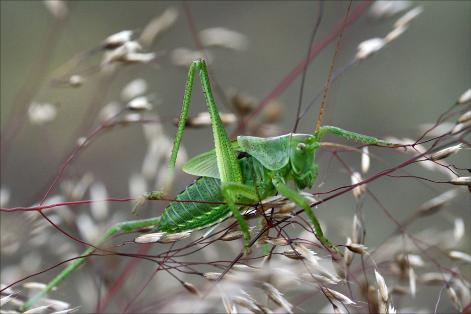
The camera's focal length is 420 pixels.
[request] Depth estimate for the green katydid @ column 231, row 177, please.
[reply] 62 millimetres
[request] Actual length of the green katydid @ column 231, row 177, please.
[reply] 60 millimetres
